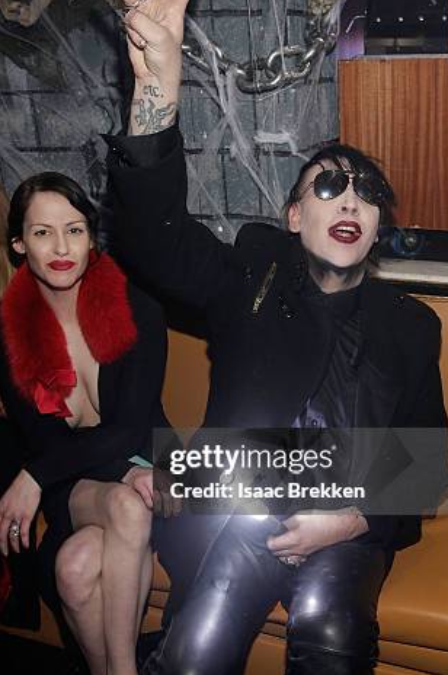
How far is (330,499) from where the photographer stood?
2.03m

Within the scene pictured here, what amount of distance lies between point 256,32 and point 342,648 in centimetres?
196

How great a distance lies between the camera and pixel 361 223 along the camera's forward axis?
79.4 inches

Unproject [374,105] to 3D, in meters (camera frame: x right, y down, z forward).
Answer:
(0.55, -0.85, 2.79)

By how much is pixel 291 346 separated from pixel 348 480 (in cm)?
39

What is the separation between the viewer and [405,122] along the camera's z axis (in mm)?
2758

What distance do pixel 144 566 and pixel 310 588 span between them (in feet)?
1.57

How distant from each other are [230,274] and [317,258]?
9.8 inches

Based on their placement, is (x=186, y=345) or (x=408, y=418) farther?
(x=186, y=345)

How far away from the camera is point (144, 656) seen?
2.17 m

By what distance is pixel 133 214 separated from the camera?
6.11ft

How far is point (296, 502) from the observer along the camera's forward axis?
204 centimetres

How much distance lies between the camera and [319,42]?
265 cm

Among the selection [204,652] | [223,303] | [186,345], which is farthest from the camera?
[186,345]

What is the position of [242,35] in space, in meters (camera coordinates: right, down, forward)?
(0.06, -1.05, 2.65)

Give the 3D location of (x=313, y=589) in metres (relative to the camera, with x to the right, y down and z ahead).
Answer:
(0.21, 0.60, 1.85)

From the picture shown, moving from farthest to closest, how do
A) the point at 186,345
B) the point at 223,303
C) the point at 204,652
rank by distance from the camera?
1. the point at 186,345
2. the point at 223,303
3. the point at 204,652

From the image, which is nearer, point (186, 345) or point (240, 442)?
point (240, 442)

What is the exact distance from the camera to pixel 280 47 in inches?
103

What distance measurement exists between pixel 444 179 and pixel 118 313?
132cm

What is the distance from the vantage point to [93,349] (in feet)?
7.31

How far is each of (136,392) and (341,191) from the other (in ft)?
2.64

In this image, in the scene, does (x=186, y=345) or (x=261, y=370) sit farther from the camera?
(x=186, y=345)
